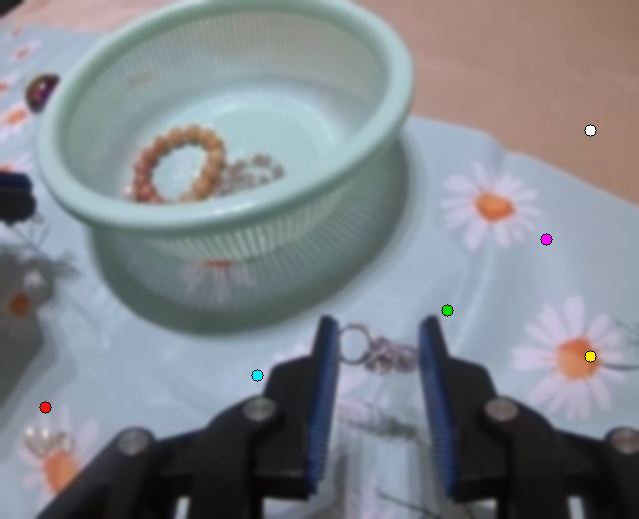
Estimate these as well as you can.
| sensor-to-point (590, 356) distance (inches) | 6.9 |
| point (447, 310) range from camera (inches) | 7.9 |
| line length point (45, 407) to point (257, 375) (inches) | 4.8 |
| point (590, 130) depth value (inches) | 10.5 |
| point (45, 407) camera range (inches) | 7.1 |
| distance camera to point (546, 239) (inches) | 8.3 |
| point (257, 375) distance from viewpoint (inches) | 7.6 |
